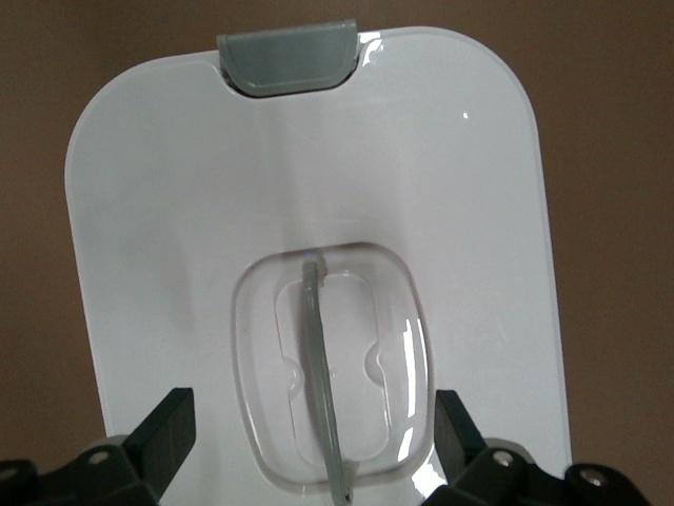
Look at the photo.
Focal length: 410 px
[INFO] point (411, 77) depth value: 192mm
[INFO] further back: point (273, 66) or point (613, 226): point (613, 226)
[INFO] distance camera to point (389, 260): 200mm
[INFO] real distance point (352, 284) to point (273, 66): 107mm
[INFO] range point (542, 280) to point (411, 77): 119mm
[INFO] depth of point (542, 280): 203mm
